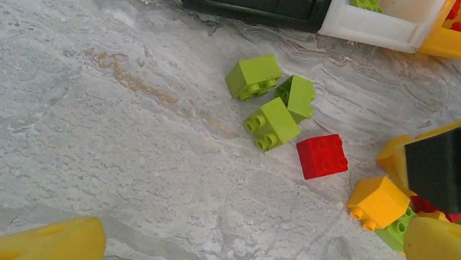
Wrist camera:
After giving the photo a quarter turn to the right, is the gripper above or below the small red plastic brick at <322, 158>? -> above
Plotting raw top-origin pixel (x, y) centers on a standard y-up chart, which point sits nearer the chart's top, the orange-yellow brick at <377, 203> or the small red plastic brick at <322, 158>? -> the orange-yellow brick
